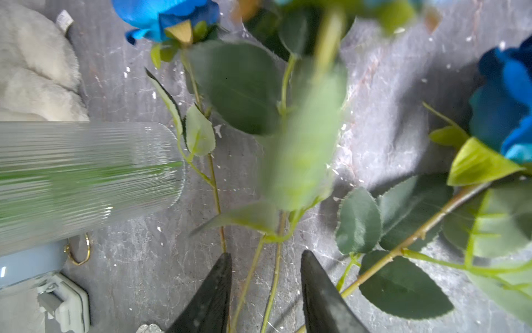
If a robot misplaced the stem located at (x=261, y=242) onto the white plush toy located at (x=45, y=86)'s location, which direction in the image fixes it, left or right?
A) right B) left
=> A
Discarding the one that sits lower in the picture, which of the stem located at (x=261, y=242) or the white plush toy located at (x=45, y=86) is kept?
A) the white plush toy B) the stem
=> A
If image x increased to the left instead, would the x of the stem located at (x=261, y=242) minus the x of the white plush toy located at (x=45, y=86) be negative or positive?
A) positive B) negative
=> B
